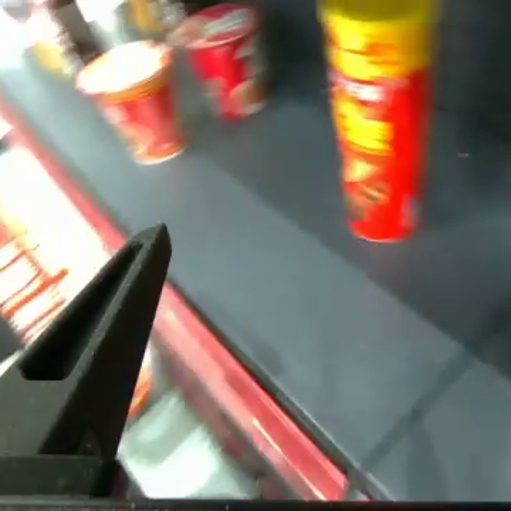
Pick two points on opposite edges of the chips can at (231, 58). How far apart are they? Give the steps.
Physical span ≈ 7.7 cm
Edges: (200, 77), (259, 42)
Span in the image = √((259 − 200)² + (77 − 42)²) = 69 px
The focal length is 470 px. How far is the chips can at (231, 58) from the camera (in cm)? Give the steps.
Depth = focal length × physical span / span in the image = 470 × 7.7 / 69 = 52.4 cm
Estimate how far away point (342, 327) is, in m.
0.380
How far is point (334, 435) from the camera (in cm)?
33.1
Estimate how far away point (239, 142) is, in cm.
52.7
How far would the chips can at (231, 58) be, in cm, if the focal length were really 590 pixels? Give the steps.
Depth = focal length × physical span / span in the image = 590 × 7.7 / 69 = 65.8 cm
